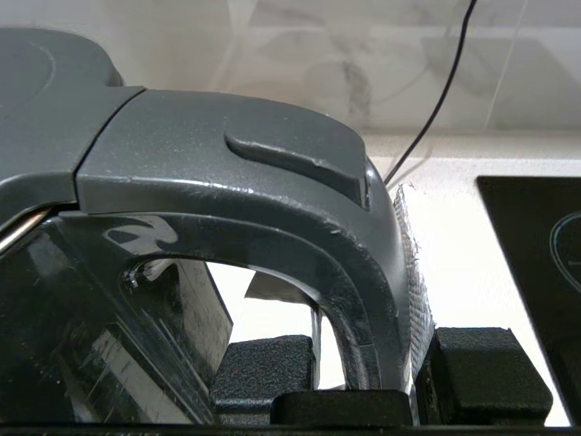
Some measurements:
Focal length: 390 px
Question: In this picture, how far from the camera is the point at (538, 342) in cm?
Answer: Approx. 41.5 cm

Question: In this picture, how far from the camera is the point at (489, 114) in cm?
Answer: Approx. 61.5 cm

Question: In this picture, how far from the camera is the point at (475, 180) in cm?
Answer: Approx. 61.4 cm

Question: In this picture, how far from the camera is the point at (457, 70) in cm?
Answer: Approx. 57.4 cm

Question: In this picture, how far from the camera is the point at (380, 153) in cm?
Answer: Approx. 65.5 cm

